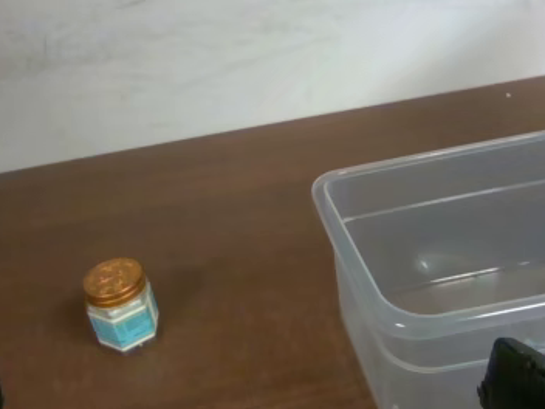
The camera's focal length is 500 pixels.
Input: What's the depth of point column 194, row 326 in this frame, in cm?
Output: The distance from the camera to point column 194, row 326 comes out to 34.6 centimeters.
Input: Camera distance of point column 497, row 296, in cm?
Output: From the lens, point column 497, row 296 is about 34.0 centimeters away.
Input: what is distance of point column 452, row 10 to the camera
Report lengths in cm.
Output: From the viewpoint of this photo, point column 452, row 10 is 59.4 centimeters away.
Input: what is distance of point column 445, row 282 to the camera
Report lengths in cm.
Output: From the lens, point column 445, row 282 is about 35.6 centimeters away.
Input: Which is nearer in depth, point column 211, row 326 or point column 226, row 27?
Output: Looking at point column 211, row 326 and point column 226, row 27, the camera sits closer to point column 211, row 326.
Input: Does point column 81, row 116 lie beyond 30 centimeters of the camera? Return a boolean.
Output: True
Input: Estimate the real-world distance between point column 226, row 27 and point column 497, row 296. Report lengths in cm.
Output: Between point column 226, row 27 and point column 497, row 296, the distance is 39.5 centimeters.
